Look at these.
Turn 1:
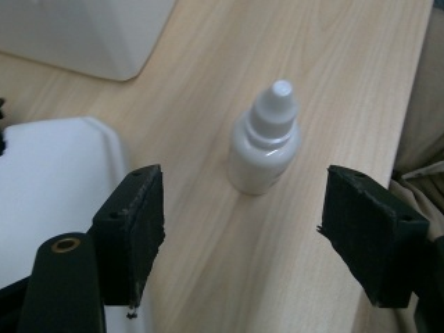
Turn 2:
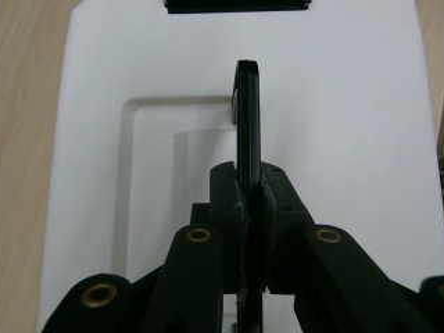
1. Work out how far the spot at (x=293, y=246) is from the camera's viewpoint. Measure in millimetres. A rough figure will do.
77mm.
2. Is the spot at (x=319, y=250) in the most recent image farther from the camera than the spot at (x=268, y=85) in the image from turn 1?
No.
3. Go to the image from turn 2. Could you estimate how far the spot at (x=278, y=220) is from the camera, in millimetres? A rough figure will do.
76mm.
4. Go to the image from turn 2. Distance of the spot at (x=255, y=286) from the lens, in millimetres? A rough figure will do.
85mm.
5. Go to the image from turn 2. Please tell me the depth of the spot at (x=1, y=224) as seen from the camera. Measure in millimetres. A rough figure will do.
347mm.
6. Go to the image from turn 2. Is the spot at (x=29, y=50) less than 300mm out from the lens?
No.
